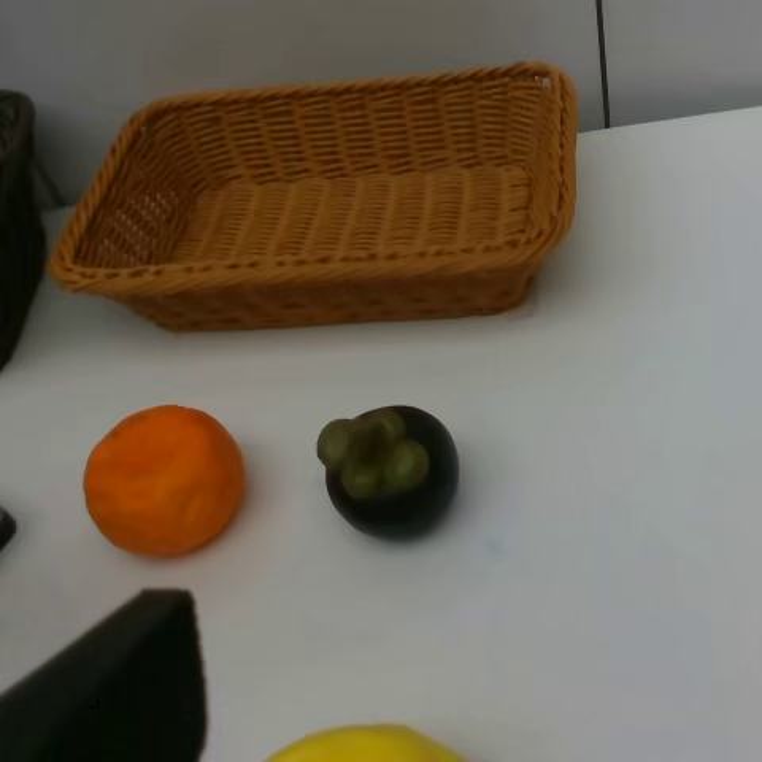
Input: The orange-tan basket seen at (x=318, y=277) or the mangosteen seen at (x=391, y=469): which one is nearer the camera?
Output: The mangosteen
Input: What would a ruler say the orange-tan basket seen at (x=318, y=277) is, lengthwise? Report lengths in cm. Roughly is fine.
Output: 29 centimetres
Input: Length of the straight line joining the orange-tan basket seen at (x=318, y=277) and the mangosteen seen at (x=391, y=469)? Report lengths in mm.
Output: 131 millimetres
